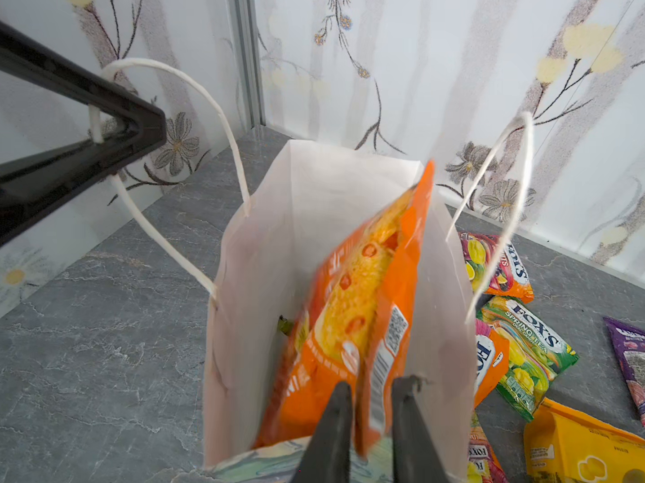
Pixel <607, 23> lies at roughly 35 centimeters from the camera.
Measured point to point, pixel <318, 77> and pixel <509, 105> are 37 centimeters apart.
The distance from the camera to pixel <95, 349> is 43 centimeters.
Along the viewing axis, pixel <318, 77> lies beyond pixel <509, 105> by 14 centimeters.
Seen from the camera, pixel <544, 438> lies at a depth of 33 centimeters.
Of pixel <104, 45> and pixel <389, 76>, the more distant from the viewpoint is pixel <389, 76>.
